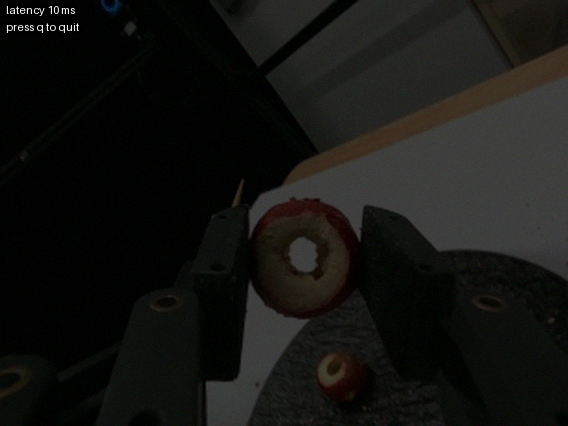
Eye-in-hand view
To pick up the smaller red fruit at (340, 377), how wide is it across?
approx. 30 mm
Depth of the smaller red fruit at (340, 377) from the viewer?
approx. 228 mm
